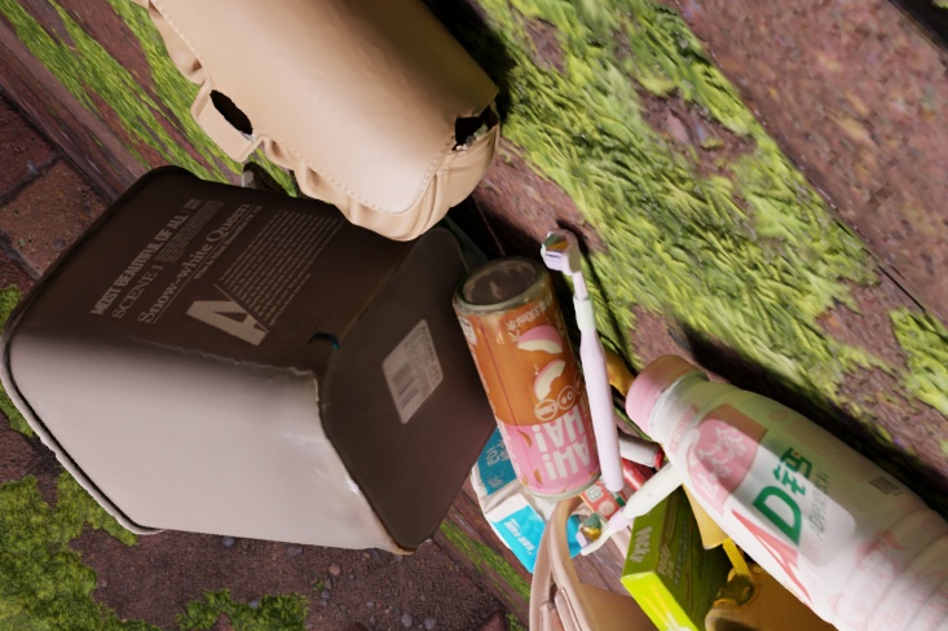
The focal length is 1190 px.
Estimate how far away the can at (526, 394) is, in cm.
70.3
